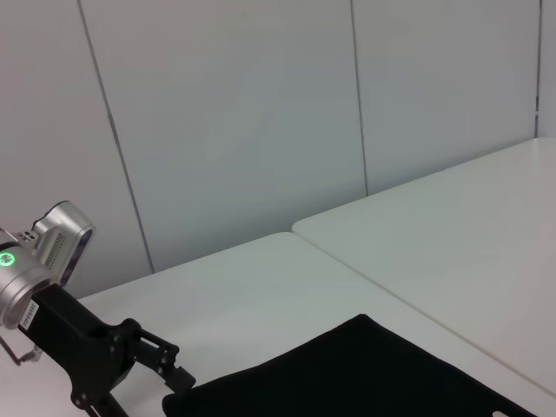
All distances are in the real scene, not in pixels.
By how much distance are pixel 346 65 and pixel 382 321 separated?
0.432m

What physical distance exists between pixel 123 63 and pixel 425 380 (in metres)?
0.537

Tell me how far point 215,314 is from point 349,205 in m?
0.337

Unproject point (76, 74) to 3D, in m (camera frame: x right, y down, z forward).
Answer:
(-0.268, -0.176, 0.688)

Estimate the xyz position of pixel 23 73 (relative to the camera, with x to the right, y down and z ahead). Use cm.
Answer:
(-32.6, -17.2, 66.5)

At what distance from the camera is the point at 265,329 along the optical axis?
0.576 m

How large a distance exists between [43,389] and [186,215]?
13.32 inches

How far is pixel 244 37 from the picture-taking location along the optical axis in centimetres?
74.9

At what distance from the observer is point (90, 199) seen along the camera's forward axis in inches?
29.58

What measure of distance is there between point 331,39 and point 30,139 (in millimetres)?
447

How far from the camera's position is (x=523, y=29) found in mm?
921

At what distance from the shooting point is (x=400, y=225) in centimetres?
76.9

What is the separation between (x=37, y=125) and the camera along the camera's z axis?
693mm

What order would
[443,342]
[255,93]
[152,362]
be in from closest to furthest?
[152,362]
[443,342]
[255,93]

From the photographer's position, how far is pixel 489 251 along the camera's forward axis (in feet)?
2.170

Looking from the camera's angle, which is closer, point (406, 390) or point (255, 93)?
point (406, 390)

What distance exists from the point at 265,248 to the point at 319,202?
16.5 cm

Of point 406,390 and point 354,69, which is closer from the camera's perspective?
point 406,390

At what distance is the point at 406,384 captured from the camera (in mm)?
463

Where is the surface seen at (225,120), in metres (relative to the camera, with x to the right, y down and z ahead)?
(-0.086, -0.134, 0.782)

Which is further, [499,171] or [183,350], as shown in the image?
[499,171]

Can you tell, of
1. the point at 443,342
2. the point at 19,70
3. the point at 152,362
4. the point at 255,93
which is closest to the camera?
the point at 152,362

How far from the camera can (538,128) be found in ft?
3.312
